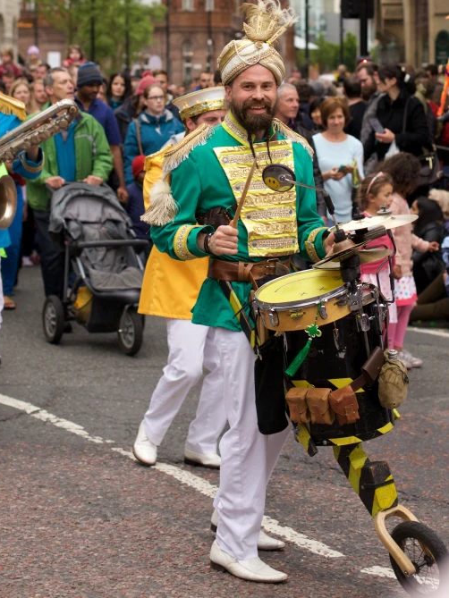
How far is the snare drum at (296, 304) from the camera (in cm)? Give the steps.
Edge pixels: (257, 309), (347, 290)
Physical size parallel to the image plane ≈ 32.4 cm
Apparent size = √((347 - 257)² + (309 - 290)²) = 92 px
Focal length ≈ 1220 px
Distance from the camera = focal length · physical size / apparent size = 1220 · 32.4 / 92 = 429.7 cm
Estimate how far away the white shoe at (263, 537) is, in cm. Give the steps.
Edge pixels: (210, 518), (282, 550)
Physical size parallel to the image plane ≈ 32.8 cm
Apparent size = √((282 - 210)² + (550 - 518)²) = 79 px
Distance from the camera = focal length · physical size / apparent size = 1220 · 32.8 / 79 = 506.5 cm
